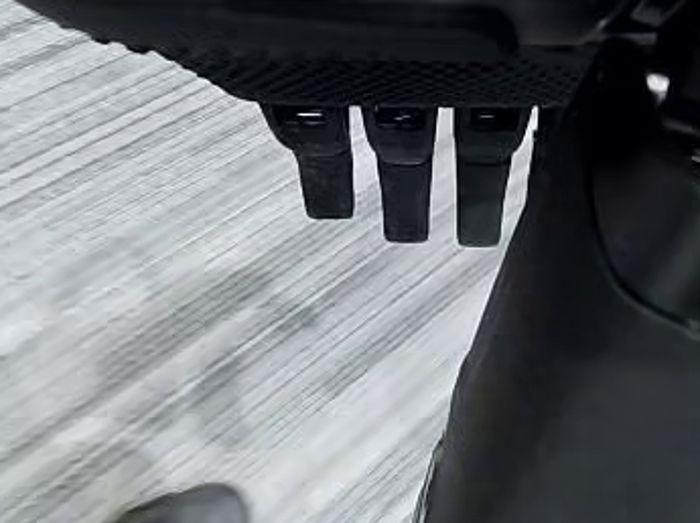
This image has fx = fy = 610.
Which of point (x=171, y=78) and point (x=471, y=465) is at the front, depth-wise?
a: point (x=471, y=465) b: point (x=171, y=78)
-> a
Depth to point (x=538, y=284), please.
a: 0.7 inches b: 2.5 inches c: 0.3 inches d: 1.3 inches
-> b
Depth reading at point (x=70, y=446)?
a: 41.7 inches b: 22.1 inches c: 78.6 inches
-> b
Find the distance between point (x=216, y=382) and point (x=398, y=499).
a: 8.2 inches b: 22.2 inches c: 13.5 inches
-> a
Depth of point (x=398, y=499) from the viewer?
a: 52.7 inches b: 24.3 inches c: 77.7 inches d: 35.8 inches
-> b
